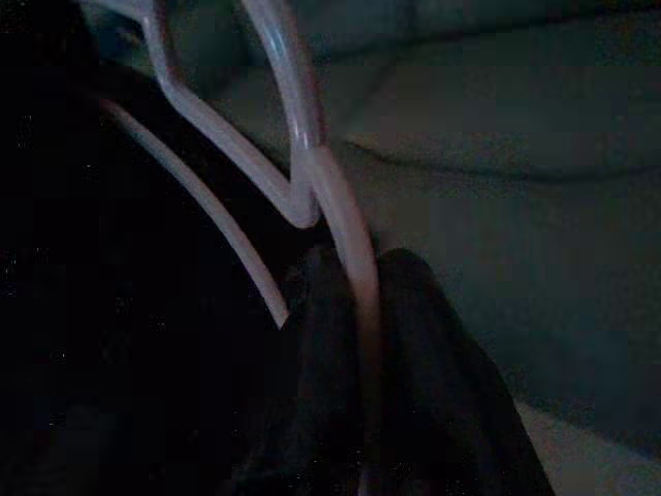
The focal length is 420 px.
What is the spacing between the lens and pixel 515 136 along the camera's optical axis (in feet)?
1.570

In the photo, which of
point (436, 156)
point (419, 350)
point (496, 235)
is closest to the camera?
point (419, 350)

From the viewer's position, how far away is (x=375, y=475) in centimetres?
7.1

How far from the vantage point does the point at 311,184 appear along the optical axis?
77mm

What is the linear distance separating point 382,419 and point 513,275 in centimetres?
35.2

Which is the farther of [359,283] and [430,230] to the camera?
[430,230]

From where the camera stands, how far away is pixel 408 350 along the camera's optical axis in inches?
2.48

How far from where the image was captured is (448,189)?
1.591 feet

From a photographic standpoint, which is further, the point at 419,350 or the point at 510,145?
the point at 510,145

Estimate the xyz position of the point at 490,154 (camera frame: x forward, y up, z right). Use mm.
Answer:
(492, 107, 194)

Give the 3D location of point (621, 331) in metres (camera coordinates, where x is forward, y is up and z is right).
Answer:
(0.311, -0.067, 0.224)

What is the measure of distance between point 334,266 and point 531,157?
45.7cm

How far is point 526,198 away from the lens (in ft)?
1.399

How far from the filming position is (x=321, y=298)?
0.226ft

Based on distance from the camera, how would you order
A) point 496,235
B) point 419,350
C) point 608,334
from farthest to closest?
1. point 496,235
2. point 608,334
3. point 419,350

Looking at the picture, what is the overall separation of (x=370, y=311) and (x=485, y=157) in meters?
0.474

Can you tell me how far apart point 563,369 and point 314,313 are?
350 millimetres

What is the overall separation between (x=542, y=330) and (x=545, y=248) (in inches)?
2.99

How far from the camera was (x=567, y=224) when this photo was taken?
382 mm

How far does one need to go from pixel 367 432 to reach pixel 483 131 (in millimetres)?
505

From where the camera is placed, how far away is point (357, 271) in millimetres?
75

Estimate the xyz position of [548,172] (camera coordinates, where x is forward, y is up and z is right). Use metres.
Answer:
(0.443, 0.077, 0.239)

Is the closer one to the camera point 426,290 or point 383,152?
point 426,290
